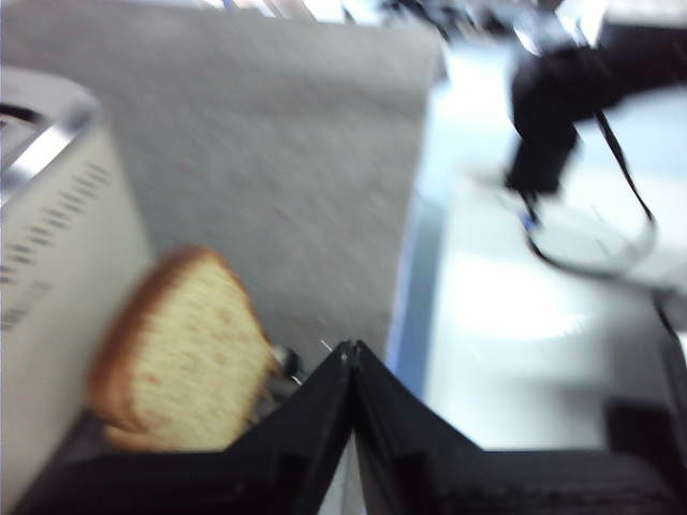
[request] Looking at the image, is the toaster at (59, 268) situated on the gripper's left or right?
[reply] Left.
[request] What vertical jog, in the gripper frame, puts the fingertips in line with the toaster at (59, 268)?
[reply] Down by 2.7 cm.
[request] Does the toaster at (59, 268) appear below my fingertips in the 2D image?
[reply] No.
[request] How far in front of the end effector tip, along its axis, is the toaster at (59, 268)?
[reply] 13.2 cm.
